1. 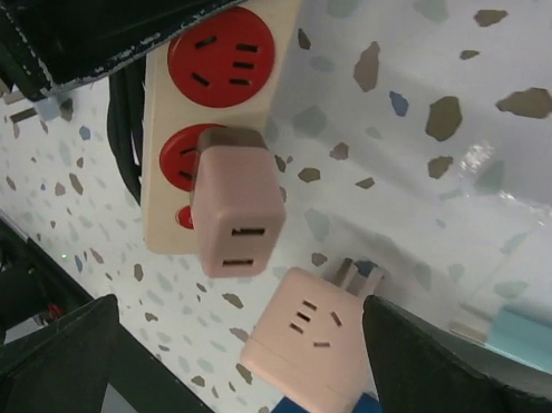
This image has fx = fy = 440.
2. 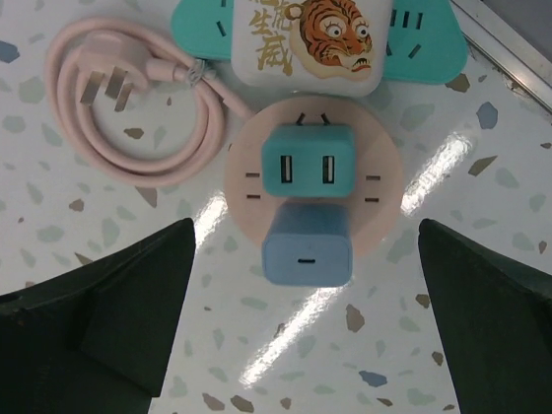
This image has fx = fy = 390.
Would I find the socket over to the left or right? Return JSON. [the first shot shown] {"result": "left"}
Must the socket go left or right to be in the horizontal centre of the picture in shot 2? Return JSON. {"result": "left"}
